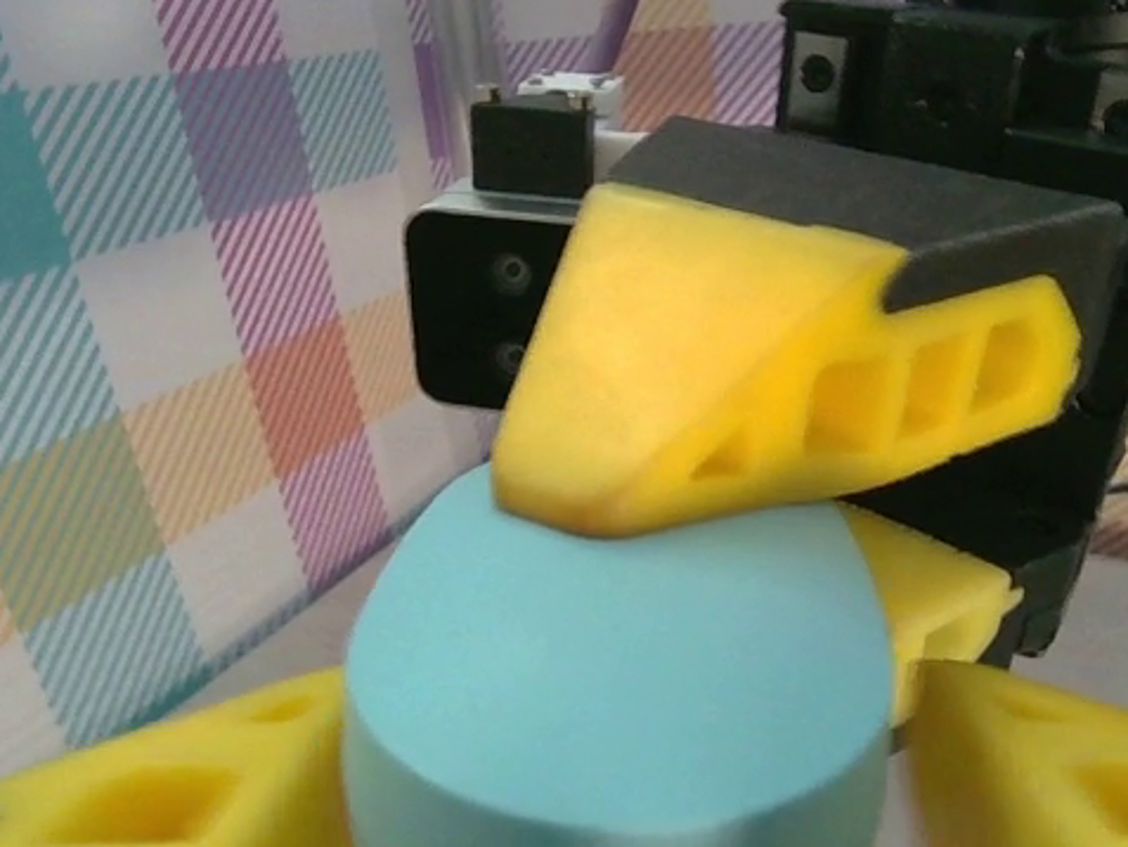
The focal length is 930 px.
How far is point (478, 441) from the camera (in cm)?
82.7
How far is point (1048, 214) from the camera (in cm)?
9.3
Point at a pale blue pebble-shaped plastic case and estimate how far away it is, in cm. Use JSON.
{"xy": [608, 734], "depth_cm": 6.0}
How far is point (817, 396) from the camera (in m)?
0.09
